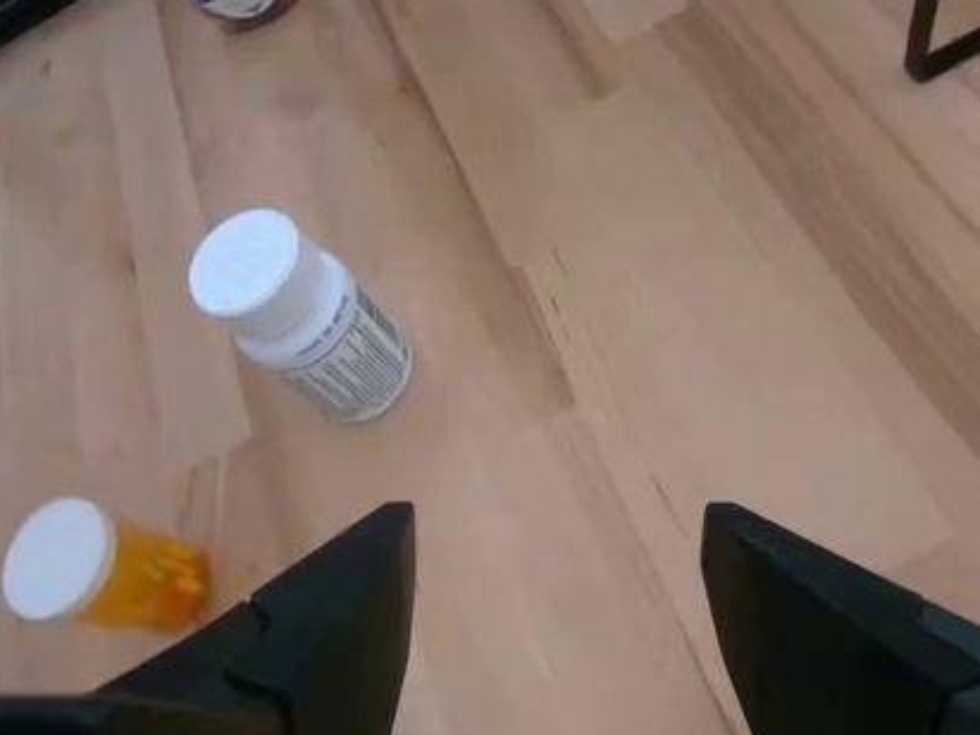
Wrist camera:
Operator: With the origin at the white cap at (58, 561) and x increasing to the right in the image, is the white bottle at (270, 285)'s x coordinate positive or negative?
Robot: Positive
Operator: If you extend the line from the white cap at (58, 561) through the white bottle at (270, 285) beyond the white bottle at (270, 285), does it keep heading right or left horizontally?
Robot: Right
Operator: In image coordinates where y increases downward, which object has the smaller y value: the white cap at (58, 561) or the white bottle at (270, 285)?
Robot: The white bottle
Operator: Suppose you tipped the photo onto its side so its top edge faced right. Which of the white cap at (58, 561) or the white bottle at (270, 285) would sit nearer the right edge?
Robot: The white bottle
